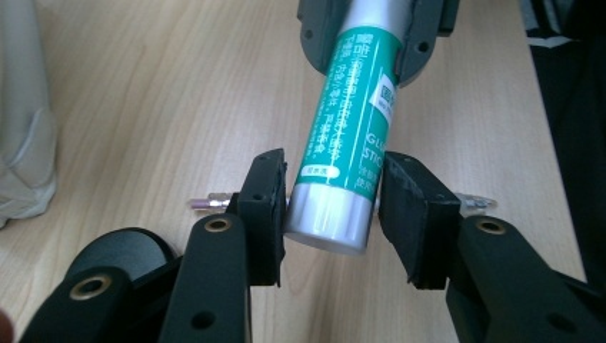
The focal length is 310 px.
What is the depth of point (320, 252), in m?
0.148
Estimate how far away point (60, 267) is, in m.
0.153
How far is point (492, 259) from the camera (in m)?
0.054
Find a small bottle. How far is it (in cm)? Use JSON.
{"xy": [329, 217], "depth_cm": 8.5}
